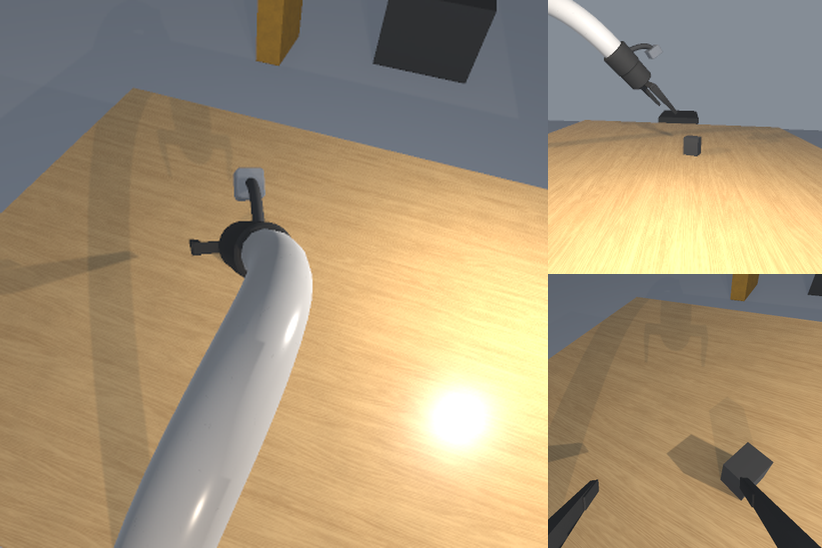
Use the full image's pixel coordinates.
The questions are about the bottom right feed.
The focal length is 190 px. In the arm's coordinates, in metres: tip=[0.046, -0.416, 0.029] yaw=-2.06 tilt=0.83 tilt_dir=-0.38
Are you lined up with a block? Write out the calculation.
Block: pixel (745, 467)
Where the gripper would land if lowered vertically: (683, 516)
Gap right in the image: about 0.076 m
Gap up in the image: about 0.037 m
Image right, in the arm's axes = (cos(yaw), sin(yaw)) = (cos(-2.06), sin(-2.06)) = (-0.470, -0.883)
Image up, in the arm's axes = (-sin(yaw), cos(yaw)) = (0.883, -0.470)
Move = gap right * image right + gap up * image up = 0.076 * (-0.470, -0.883) + 0.037 * (0.883, -0.470) = (-0.003, -0.084) m
Goal = tip + move = (0.046, -0.416) + (-0.003, -0.084) = (0.043, -0.500) m
Length of the move = sqrt((-0.003)^2 + (-0.084)^2) = 0.084 m
Lined up (within 0.02 m)? 0.084 >= 0.02, so no
